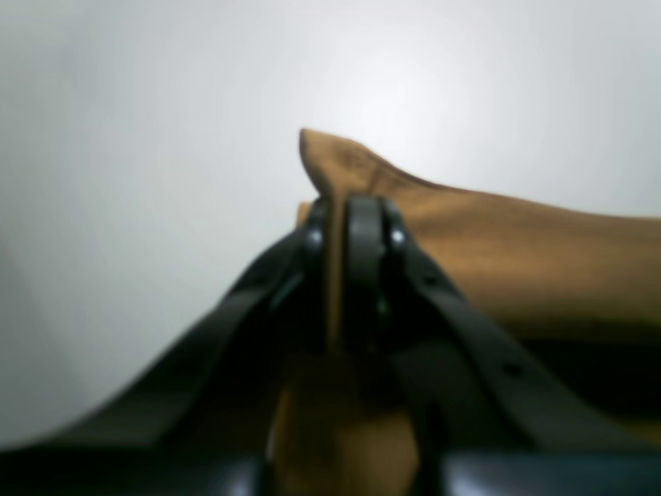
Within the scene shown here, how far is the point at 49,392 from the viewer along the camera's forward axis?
0.181 metres

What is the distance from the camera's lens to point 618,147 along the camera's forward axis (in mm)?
174

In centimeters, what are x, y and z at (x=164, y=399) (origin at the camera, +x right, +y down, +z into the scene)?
(-2.4, 2.2, 5.5)

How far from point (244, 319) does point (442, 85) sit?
0.558 ft

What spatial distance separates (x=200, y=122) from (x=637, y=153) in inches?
8.65

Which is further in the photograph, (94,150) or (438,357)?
(94,150)

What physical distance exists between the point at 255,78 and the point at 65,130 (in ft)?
0.354

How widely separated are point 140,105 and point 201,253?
92 mm

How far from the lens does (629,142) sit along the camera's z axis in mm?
174

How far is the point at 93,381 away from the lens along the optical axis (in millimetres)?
180

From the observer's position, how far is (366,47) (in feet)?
0.658

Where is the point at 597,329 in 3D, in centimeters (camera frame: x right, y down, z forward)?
(11.0, 3.4, 14.8)

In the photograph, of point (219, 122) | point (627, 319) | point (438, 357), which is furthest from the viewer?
point (219, 122)

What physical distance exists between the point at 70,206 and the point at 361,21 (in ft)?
0.602

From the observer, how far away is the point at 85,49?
0.723 feet

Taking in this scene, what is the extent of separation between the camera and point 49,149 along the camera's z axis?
209 mm

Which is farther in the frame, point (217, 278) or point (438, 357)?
point (217, 278)

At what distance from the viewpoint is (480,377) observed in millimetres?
60

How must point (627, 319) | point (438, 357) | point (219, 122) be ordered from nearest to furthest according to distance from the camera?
point (438, 357), point (627, 319), point (219, 122)

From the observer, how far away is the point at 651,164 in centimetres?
17.1

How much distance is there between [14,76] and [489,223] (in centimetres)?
27.4

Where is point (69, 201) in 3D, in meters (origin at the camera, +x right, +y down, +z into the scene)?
(-0.136, -0.024, 0.201)

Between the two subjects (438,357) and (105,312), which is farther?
(105,312)
